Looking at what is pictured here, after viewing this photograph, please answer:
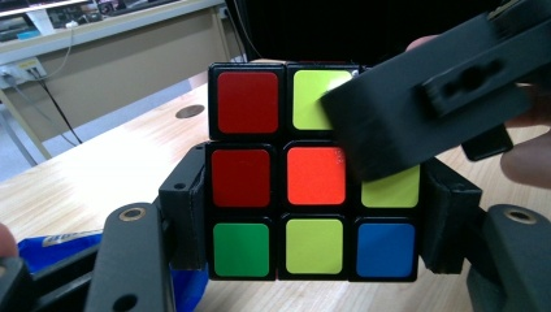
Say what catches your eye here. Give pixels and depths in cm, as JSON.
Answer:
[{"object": "cube", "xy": [311, 176], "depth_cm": 7.6}]

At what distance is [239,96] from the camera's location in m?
0.073

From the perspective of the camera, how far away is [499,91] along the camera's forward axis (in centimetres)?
7.9

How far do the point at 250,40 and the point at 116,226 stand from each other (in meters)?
1.460

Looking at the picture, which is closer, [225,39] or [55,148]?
[55,148]

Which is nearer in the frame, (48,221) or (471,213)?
(471,213)

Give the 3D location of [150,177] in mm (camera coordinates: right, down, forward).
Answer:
(-145, 25, 327)

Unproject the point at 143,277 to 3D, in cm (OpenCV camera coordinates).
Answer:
(-2.3, 2.1, 4.9)

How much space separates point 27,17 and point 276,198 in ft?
5.655

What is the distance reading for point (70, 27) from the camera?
1256 millimetres

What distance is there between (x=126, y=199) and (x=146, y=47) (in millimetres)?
1443

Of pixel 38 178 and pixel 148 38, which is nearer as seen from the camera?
pixel 38 178

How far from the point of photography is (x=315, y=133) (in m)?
0.076

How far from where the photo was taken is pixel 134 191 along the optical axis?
12.13 inches

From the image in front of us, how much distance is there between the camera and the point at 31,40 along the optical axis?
3.784ft

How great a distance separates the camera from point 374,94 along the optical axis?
3.08 inches

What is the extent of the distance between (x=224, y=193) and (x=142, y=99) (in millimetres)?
1667

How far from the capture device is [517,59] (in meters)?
0.075
